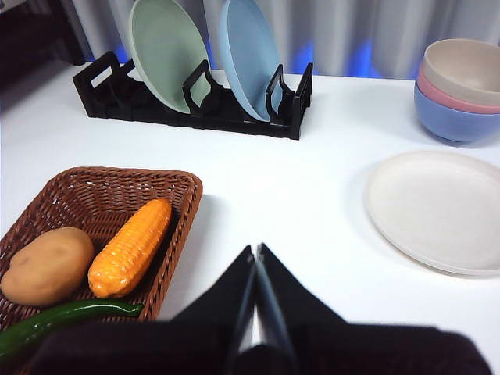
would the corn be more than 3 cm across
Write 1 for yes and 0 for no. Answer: 1
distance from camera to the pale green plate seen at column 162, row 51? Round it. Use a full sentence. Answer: The pale green plate seen at column 162, row 51 is at a depth of 61 cm.
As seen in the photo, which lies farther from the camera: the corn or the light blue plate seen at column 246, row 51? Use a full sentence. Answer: Of the corn and the light blue plate seen at column 246, row 51, the more distant from the viewpoint is the light blue plate.
